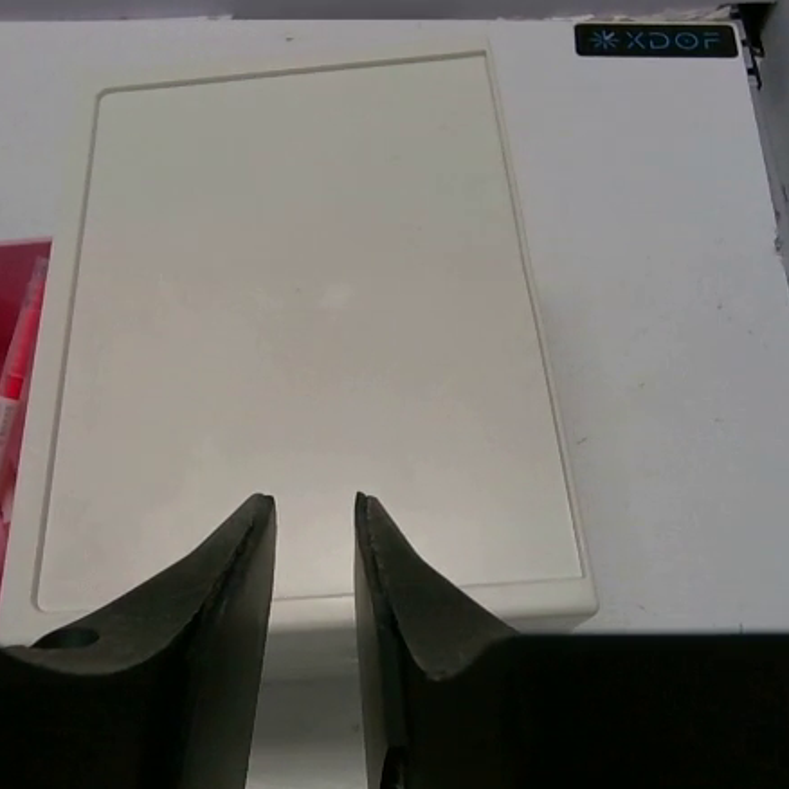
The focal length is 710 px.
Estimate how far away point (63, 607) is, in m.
0.201
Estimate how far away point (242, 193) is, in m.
0.260
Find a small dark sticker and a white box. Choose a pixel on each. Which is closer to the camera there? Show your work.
Small dark sticker: at (656, 40), depth ≈ 49.8 cm
White box: at (307, 317), depth ≈ 23.5 cm
Depths: 23.5 < 49.8
Answer: white box
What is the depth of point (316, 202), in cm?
25.5
